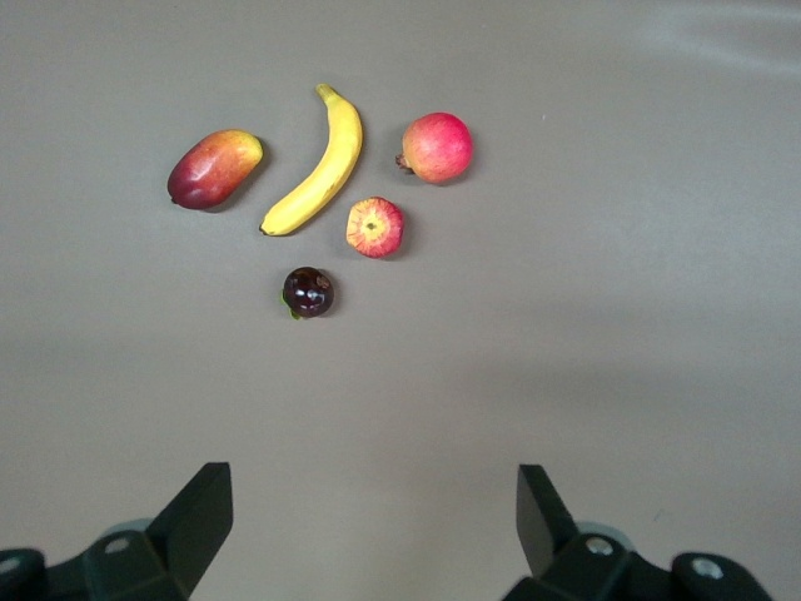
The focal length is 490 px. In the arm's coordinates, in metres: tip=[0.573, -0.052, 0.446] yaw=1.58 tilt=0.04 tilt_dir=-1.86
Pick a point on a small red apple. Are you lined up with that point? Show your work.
Small red apple: at (373, 232)
Where the gripper would land: (411, 327)
Error right in the picture ≈ -0.038 m
Error up in the picture ≈ 0.115 m
Picture right, in the arm's axes = (cos(yaw), sin(yaw)) = (cos(1.58), sin(1.58)) = (-0.009, 1.000)
Picture up, in the arm's axes = (-sin(yaw), cos(yaw)) = (-1.000, -0.009)
Move = error right * picture right + error up * picture up = -0.038 * (-0.009, 1.000) + 0.115 * (-1.000, -0.009) = (-0.115, -0.039) m
New position = tip + move = (0.573, -0.052) + (-0.115, -0.039) = (0.458, -0.091) m
Distance to move = sqrt((-0.115)^2 + (-0.039)^2) = 0.121 m
Lined up (within 0.02 m)? 0.121 >= 0.02, so no
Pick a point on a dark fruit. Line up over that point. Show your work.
Dark fruit: at (307, 287)
Where the gripper would land: (411, 327)
Error right in the picture ≈ -0.118 m
Error up in the picture ≈ 0.055 m
Picture right, in the arm's axes = (cos(yaw), sin(yaw)) = (cos(1.58), sin(1.58)) = (-0.009, 1.000)
Picture up, in the arm's axes = (-sin(yaw), cos(yaw)) = (-1.000, -0.009)
Move = error right * picture right + error up * picture up = -0.118 * (-0.009, 1.000) + 0.055 * (-1.000, -0.009) = (-0.054, -0.118) m
New position = tip + move = (0.573, -0.052) + (-0.054, -0.118) = (0.519, -0.170) m
Distance to move = sqrt((-0.054)^2 + (-0.118)^2) = 0.130 m
Lined up before the move (within 0.02 m)? 0.130 >= 0.02, so no
